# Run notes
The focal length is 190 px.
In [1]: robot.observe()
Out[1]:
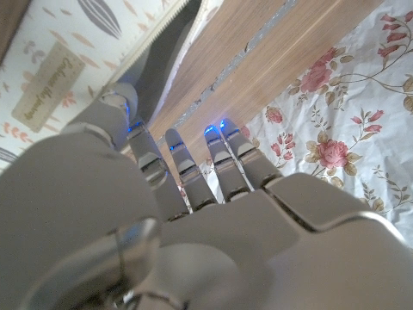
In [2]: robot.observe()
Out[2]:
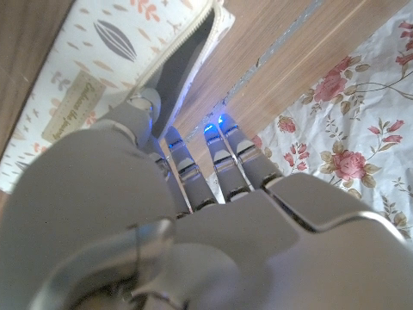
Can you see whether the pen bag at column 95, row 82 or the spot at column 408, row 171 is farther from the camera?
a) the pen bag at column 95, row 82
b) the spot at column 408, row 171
b

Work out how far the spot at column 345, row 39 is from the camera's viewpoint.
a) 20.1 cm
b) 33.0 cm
b

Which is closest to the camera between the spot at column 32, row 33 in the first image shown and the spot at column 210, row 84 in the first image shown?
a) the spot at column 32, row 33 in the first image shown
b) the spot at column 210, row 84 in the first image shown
a

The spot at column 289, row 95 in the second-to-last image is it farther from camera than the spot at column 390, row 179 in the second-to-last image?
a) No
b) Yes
b

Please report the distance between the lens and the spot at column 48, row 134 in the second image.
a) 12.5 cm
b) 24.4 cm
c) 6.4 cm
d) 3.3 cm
a

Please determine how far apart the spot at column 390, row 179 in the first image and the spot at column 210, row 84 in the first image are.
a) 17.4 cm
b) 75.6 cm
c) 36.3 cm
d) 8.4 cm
c

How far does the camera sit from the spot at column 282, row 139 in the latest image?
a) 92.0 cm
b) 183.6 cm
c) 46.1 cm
c

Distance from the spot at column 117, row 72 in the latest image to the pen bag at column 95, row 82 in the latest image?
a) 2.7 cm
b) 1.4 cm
b

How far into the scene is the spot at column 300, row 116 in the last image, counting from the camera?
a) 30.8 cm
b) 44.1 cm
b

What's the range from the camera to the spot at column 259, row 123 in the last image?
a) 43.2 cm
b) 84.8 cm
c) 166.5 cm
a

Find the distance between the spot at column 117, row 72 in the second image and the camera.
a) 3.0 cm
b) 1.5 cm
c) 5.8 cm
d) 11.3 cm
d

